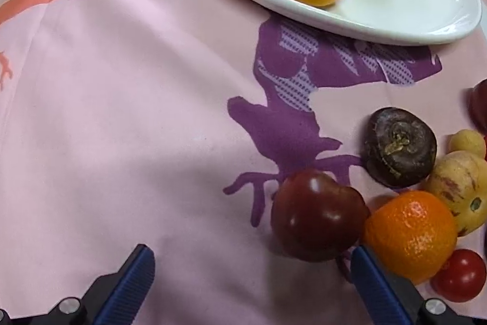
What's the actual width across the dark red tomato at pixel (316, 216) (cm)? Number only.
4.1
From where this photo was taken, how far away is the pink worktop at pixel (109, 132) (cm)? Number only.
14.9
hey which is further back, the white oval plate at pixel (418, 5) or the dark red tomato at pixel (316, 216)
white oval plate
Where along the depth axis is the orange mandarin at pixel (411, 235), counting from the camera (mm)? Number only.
103
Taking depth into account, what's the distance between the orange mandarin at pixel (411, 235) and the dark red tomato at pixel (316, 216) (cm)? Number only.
4.1
